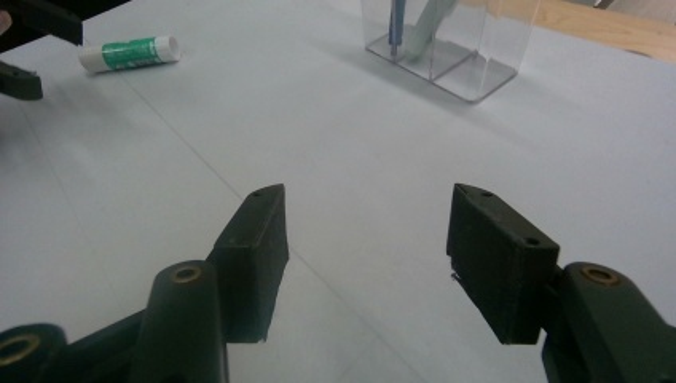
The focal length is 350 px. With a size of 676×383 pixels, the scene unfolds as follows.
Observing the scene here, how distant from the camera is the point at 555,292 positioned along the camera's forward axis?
0.07 m

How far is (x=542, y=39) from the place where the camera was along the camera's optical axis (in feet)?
0.99

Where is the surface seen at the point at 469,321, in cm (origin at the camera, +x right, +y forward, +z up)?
(6.4, 16.8, -6.3)

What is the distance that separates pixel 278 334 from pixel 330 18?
0.33 meters

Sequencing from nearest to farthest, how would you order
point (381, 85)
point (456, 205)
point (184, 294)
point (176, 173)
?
point (184, 294), point (456, 205), point (176, 173), point (381, 85)

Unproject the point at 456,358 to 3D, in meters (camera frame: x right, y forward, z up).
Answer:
(0.055, 0.159, -0.077)

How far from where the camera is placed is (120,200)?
249mm

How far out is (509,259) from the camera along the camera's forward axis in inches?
2.88

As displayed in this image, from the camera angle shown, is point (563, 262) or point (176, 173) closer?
point (563, 262)

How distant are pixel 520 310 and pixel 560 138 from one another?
0.661 ft

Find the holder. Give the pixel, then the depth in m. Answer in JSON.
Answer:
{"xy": [447, 47], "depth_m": 0.247}

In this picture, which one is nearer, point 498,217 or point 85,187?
point 498,217

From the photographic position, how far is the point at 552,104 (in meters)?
0.25

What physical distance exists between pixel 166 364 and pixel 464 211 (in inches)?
2.92

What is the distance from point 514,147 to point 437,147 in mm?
50

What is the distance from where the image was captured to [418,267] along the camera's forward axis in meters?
0.19

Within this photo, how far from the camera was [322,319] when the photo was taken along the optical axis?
17.7cm

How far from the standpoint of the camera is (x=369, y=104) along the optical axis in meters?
0.28
